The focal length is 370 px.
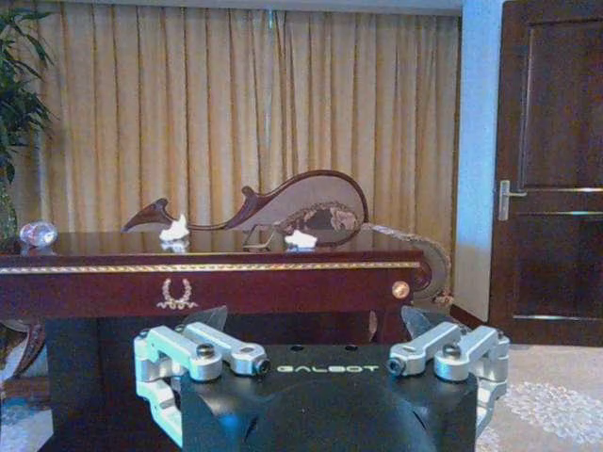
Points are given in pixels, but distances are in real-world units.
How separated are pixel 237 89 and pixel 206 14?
0.609 metres

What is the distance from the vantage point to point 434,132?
10.139 ft

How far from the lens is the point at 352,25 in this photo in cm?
294.3

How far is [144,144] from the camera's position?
9.414ft

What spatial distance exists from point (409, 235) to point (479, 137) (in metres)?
1.150

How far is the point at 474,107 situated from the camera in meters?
2.465

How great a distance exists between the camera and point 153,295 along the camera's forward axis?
0.871 m

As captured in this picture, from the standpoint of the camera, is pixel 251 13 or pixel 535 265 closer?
pixel 535 265

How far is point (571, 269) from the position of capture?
2186 mm

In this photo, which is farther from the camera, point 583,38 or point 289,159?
point 289,159

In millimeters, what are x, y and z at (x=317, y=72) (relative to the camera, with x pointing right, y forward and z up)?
(159, 2957, 1252)

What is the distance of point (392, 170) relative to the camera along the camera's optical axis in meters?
3.091

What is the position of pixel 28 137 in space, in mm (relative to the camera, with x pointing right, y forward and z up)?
(-2058, 2787, 700)

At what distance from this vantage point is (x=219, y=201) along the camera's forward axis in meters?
2.973

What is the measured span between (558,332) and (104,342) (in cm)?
244.4

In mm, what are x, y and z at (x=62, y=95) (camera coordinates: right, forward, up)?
(-1797, 2785, 1015)

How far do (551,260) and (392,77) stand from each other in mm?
1807

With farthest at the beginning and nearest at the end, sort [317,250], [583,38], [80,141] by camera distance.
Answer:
[80,141] → [583,38] → [317,250]

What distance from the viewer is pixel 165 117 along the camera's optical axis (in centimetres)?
286.2

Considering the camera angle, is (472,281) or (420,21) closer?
(472,281)

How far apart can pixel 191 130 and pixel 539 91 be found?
236.0cm

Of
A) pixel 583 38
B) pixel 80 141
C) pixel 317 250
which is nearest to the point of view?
pixel 317 250

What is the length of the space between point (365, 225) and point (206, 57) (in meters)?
1.798
